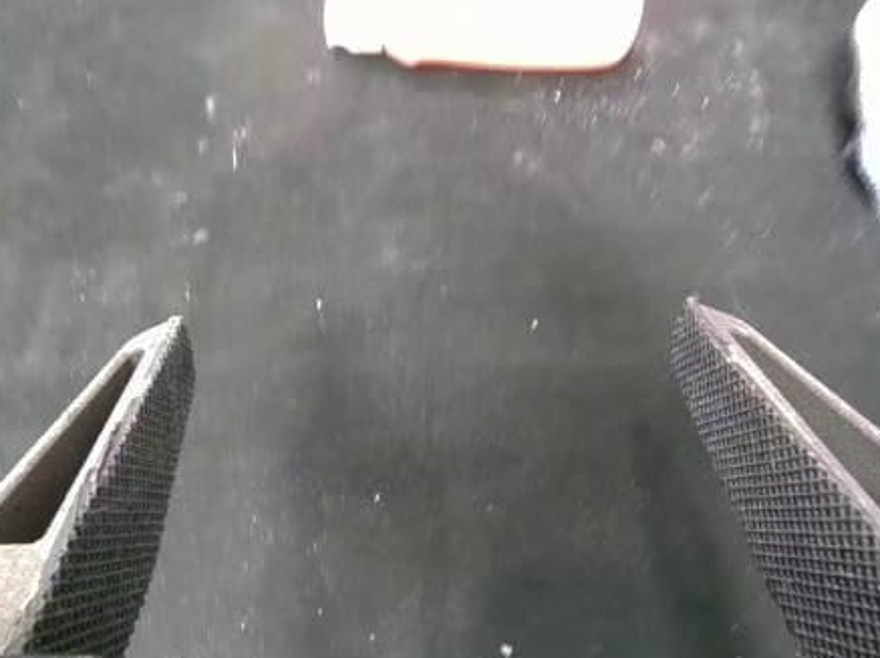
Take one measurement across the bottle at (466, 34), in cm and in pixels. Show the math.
Actual size ~ 11.7 cm
Opposite edges: (325, 34), (635, 34)
Size in pixels = 635 - 325 = 310 px
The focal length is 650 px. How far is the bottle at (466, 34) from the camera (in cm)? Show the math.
Depth = focal length * actual size / size in pixels = 650 * 11.7 / 310 = 24.5 cm
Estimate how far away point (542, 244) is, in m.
0.227
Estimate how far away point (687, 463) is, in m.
0.198
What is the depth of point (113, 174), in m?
0.241
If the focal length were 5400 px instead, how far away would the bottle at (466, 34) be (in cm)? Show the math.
Depth = focal length * actual size / size in pixels = 5400 * 11.7 / 310 = 203.8 cm
